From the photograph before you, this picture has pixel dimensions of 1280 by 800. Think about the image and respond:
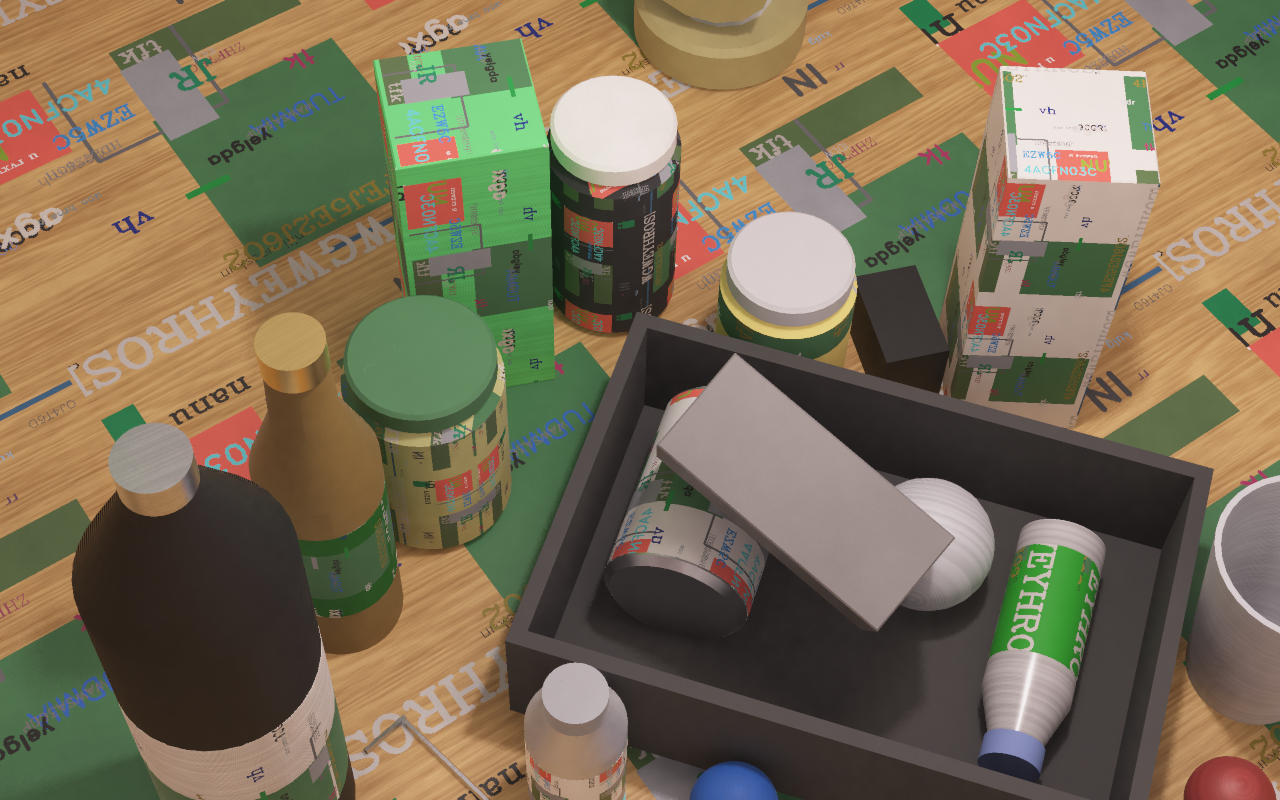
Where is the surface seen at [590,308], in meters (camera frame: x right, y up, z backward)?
(-0.027, 0.050, -1.139)

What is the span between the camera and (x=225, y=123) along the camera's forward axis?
4.071ft

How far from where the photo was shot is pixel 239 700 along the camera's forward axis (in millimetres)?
823

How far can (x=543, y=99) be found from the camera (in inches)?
49.45

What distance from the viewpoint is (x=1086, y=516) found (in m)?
1.085

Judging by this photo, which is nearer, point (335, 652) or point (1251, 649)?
point (1251, 649)

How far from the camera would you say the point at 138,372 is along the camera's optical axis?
1141 mm

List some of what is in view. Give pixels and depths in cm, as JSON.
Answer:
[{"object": "jar", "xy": [433, 416], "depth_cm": 98.1}, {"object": "bottle", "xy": [209, 630], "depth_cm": 78.3}]

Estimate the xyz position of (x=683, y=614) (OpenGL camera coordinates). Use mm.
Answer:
(21, -106, -1029)

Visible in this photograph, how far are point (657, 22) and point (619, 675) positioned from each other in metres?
0.452

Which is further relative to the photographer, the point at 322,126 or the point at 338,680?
the point at 322,126

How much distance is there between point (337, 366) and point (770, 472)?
30.7 centimetres

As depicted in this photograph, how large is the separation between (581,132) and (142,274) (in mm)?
287

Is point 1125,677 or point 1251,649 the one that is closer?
point 1251,649

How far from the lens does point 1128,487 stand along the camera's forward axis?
105.3 cm

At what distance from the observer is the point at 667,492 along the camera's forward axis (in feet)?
3.346

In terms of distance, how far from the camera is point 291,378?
870mm

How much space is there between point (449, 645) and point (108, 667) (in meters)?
0.261
